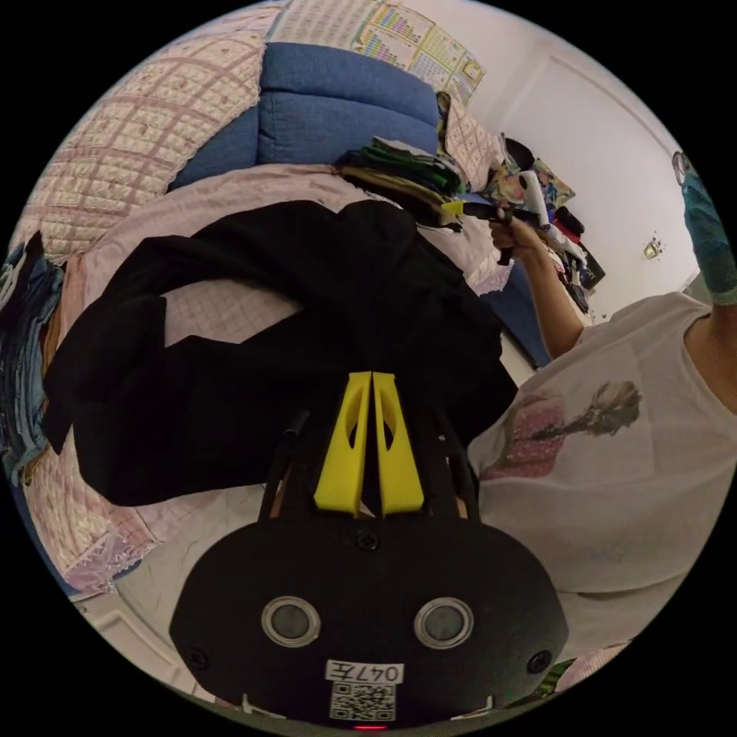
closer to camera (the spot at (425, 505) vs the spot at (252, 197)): the spot at (425, 505)
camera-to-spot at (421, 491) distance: 64 millimeters
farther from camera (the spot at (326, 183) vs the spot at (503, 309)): the spot at (503, 309)
